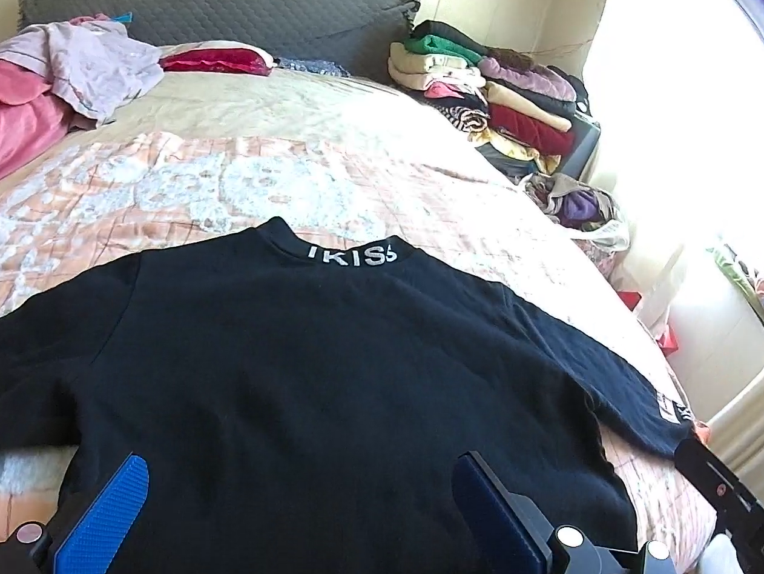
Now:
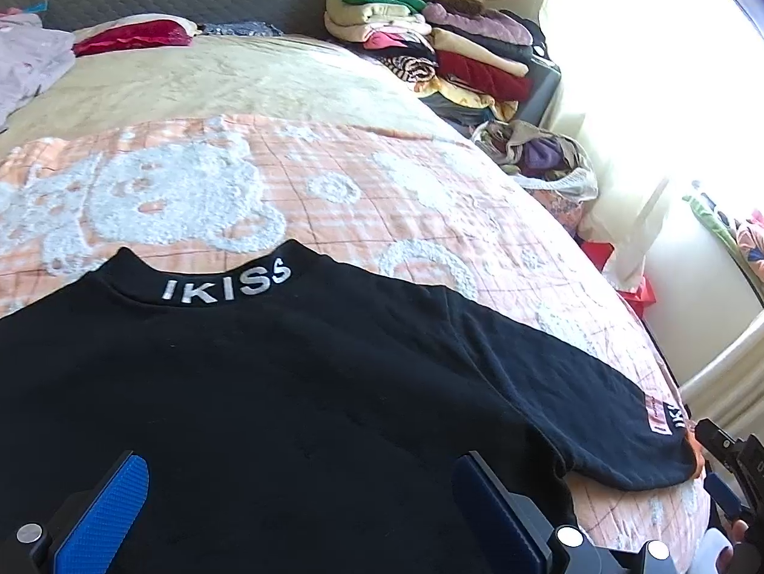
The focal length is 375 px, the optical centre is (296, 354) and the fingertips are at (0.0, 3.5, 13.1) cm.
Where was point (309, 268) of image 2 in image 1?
[409, 255]
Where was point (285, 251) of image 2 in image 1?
[392, 242]
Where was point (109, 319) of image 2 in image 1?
[268, 262]
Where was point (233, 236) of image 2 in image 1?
[348, 229]
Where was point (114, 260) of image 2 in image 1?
[269, 224]
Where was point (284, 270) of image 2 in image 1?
[392, 254]
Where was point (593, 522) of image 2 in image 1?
[617, 463]
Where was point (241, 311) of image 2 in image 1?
[366, 274]
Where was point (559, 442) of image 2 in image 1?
[588, 387]
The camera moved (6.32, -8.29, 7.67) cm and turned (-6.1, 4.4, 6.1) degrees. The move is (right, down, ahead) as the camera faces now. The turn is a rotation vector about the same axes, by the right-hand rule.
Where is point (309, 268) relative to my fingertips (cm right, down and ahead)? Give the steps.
In image 1: (409, 255)
Lens distortion: too large to triangulate
Depth ≈ 27.0 cm
Right of the camera ≈ 0.9 cm
Down from the camera ≈ -6.4 cm
From the fingertips = (right, down, depth) − fingertips = (0.9, -6.4, 27.0) − (0.0, 3.5, 13.1) = (0.9, -9.9, 13.9) cm
Between the fingers? no
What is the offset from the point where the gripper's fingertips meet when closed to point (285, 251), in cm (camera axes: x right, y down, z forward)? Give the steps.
In image 1: (392, 242)
Lens distortion: too large to triangulate
Depth ≈ 27.3 cm
Right of the camera ≈ -0.8 cm
Down from the camera ≈ -7.7 cm
From the fingertips = (right, down, depth) − fingertips = (-0.8, -7.7, 27.3) − (0.0, 3.5, 13.1) = (-0.8, -11.2, 14.2) cm
Between the fingers? no
